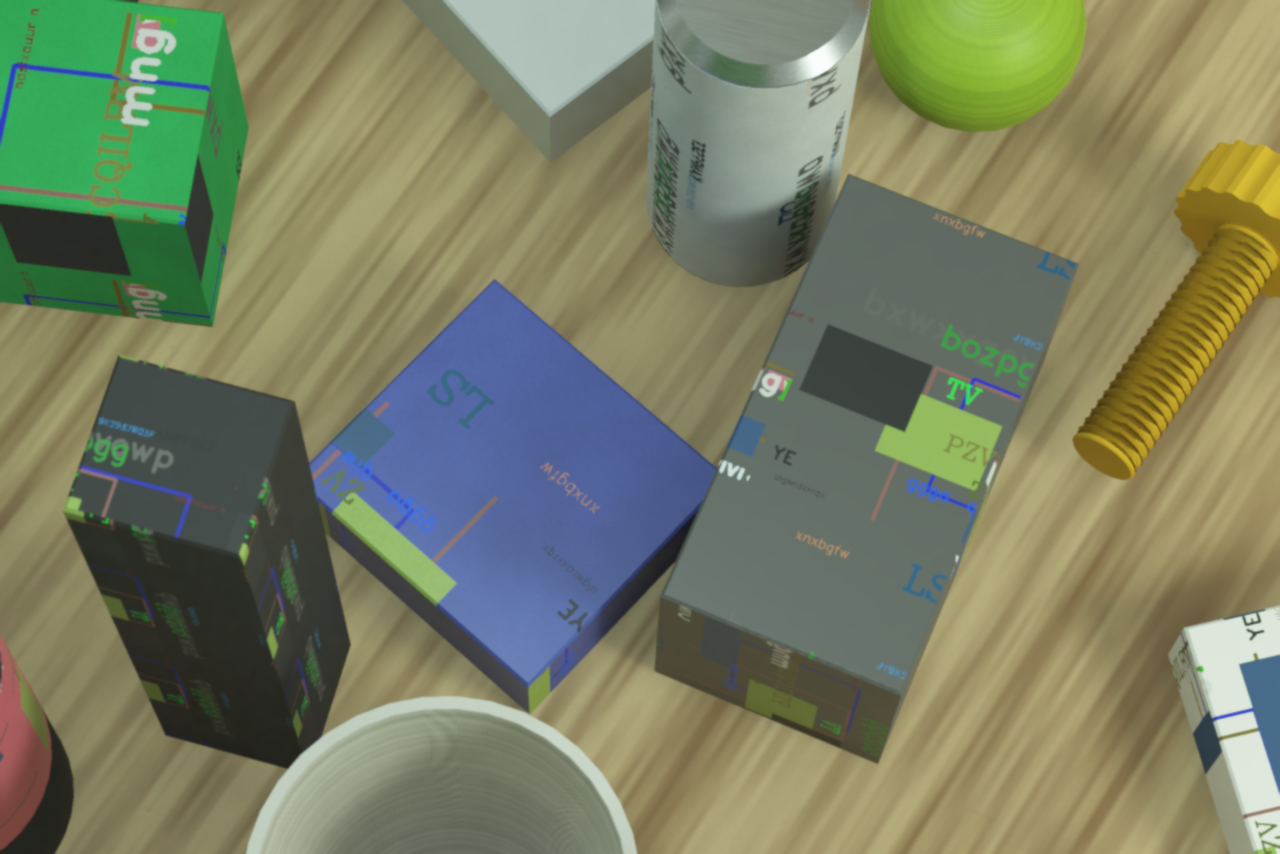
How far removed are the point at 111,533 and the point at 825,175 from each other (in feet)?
0.813

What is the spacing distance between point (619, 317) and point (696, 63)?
5.20 inches

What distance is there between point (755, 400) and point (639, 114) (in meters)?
0.136

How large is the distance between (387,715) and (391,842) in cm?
7.7

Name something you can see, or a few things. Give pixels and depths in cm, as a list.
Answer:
- box (860, 467): 83.0 cm

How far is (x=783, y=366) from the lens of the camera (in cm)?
83.9

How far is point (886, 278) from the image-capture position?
84.8 centimetres

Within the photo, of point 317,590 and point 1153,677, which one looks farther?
point 1153,677

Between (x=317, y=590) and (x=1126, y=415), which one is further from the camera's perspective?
(x=1126, y=415)

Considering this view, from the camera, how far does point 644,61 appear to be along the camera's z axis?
92.2 cm

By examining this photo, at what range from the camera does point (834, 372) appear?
83.9 cm

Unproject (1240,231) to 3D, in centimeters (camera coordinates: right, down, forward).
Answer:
(16.4, -5.3, 89.4)

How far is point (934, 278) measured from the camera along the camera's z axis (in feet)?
2.784

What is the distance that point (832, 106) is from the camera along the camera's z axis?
0.826 m

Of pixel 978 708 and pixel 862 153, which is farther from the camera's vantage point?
pixel 862 153

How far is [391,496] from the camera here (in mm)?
868

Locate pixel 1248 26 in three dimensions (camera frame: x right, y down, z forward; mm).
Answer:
(177, -117, 953)

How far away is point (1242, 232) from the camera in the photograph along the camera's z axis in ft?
2.934
